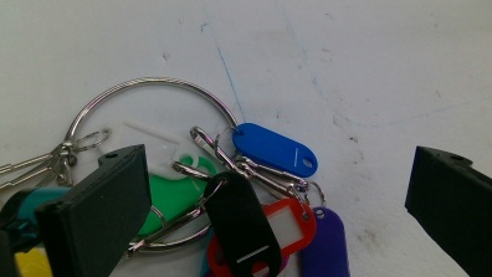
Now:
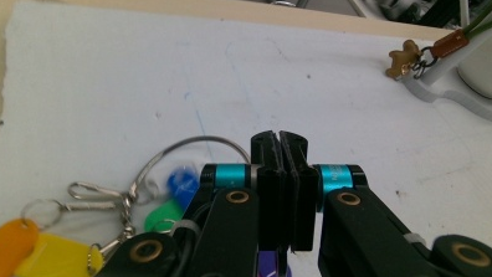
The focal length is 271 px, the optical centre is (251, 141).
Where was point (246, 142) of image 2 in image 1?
[288, 88]
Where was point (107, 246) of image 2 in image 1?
hidden
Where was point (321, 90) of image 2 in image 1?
[390, 8]
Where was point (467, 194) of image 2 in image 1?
out of view
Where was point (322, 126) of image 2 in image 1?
[394, 59]
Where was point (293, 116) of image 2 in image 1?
[353, 47]
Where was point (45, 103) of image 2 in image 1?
[13, 48]
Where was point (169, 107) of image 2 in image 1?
[180, 44]
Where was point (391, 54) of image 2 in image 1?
out of view
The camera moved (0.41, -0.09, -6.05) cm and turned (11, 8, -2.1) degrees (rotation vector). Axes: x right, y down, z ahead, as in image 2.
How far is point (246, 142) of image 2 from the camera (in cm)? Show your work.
Match in image 1: (288, 88)
Lens distortion: small
Without the rotation = (288, 88) rotated by (-11, -8, 2.1) degrees = (250, 142)
Parallax in x = 250 − 246 = 4 px, too small to triangulate
Estimated depth ≈ 23.2 cm
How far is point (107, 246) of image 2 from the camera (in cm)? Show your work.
Match in image 1: hidden, so can't triangulate
Estimated depth ≈ 15.3 cm
